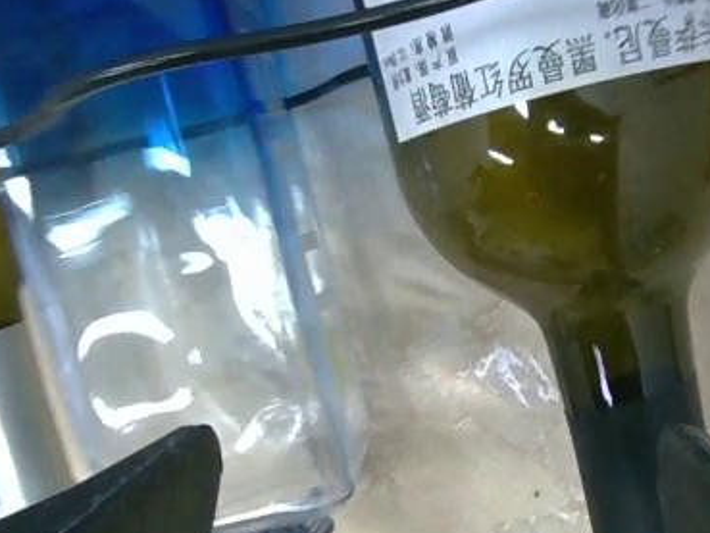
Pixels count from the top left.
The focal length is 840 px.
Which has more distance from the camera: point (x=266, y=253) or the wine bottle @ (x=566, y=197)?
point (x=266, y=253)
I'd like to know how much farther point (x=356, y=403) is than point (x=505, y=72) from where the camera is. (in centimeters) No need to be exact.
13 cm
how far away is point (x=512, y=172) from the camera in this shot
(in centimeters) No need to be exact.
14 cm
